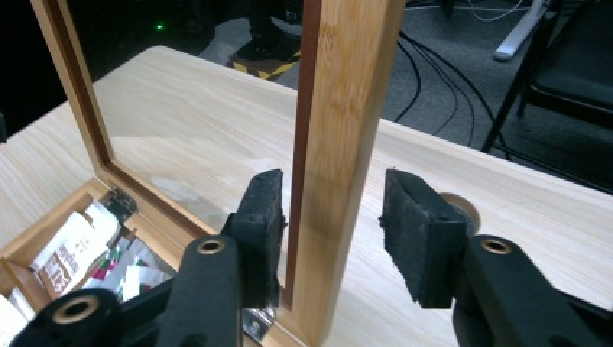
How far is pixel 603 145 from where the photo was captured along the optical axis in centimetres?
102.5

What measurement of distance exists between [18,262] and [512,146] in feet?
4.155

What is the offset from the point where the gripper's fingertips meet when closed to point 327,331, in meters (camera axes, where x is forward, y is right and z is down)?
(0.048, 0.002, 0.075)

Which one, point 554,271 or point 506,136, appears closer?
point 554,271

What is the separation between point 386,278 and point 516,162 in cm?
102.0

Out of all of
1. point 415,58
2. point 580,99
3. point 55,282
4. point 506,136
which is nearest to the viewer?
point 55,282

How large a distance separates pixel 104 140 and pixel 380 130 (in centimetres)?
26.3

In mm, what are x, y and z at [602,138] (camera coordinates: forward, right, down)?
(1043, 990, -117)

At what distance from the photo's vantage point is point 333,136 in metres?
0.095

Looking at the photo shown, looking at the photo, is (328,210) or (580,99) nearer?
(328,210)

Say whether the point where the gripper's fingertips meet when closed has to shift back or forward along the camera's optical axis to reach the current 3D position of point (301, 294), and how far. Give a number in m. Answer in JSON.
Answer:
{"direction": "forward", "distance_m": 0.033}

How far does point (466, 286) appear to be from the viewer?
0.225ft

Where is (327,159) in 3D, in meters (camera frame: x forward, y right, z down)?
(0.100, 0.007, -0.004)

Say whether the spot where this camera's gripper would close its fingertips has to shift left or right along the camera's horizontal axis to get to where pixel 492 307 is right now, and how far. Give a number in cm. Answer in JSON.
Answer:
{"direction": "right", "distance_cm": 2.4}

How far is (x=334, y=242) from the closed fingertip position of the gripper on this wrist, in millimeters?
19

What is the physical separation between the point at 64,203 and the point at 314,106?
0.252 metres

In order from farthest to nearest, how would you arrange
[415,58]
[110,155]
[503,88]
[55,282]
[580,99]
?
1. [415,58]
2. [503,88]
3. [580,99]
4. [110,155]
5. [55,282]

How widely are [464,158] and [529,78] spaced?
0.558 metres

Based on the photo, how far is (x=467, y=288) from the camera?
0.223ft

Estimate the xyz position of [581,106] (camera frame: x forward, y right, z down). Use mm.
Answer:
(638, 564, -137)

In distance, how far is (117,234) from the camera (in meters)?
0.224

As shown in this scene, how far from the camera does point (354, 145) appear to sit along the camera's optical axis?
0.093 meters

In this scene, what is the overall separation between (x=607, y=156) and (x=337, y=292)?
1.280 metres

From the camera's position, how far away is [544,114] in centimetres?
113.8

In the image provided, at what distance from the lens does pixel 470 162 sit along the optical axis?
1.007ft

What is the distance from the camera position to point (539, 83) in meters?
0.678

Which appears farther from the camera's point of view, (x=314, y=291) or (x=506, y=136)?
(x=506, y=136)
